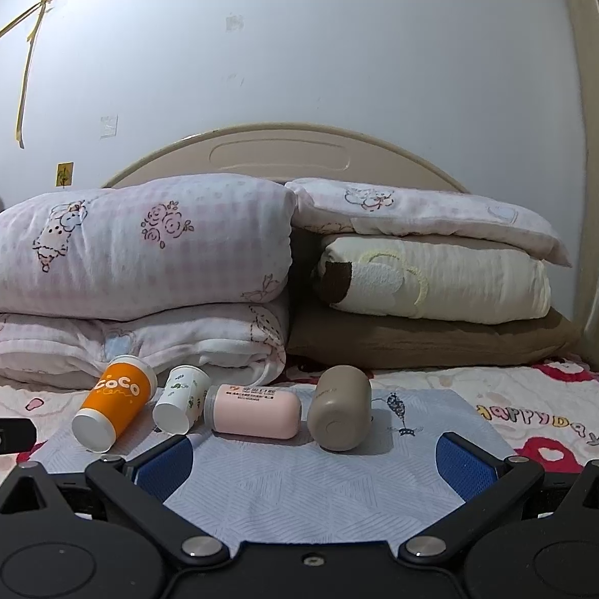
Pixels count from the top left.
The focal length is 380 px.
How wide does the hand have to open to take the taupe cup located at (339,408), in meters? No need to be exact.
0.07 meters
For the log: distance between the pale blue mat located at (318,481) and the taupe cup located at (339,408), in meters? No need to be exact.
0.09 meters
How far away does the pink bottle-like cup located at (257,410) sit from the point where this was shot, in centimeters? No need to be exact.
45 centimeters
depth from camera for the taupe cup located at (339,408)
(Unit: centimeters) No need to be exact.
43 centimeters
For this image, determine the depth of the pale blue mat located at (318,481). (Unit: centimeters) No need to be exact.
40 centimeters
